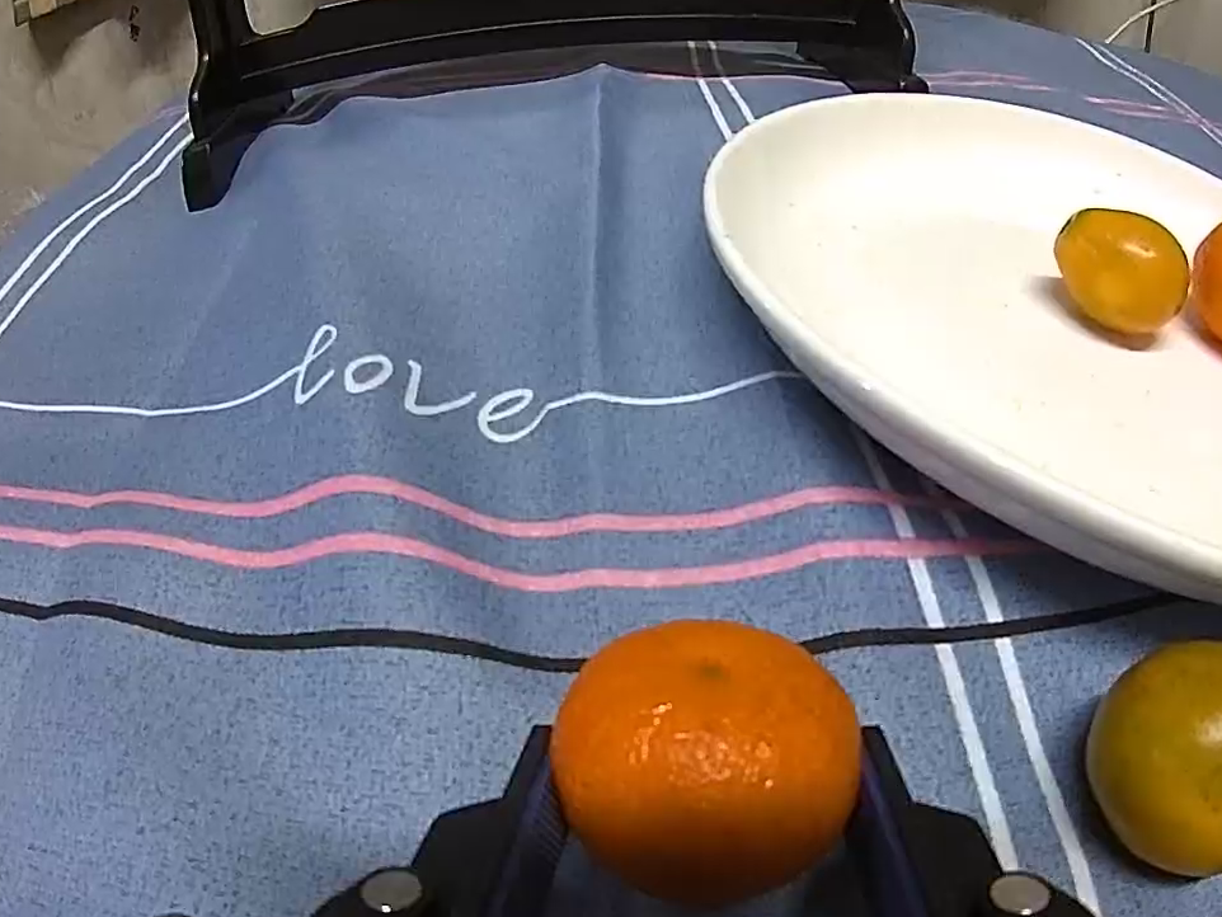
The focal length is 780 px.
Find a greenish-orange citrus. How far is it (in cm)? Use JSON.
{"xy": [1194, 757], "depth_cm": 9.9}
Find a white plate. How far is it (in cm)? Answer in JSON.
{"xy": [955, 452], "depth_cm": 12.9}
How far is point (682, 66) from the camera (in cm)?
37.4
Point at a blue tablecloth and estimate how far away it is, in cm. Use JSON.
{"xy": [194, 706], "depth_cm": 12.0}
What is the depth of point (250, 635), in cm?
13.1
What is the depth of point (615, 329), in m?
0.199
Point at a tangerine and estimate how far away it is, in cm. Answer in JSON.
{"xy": [705, 760], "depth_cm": 9.4}
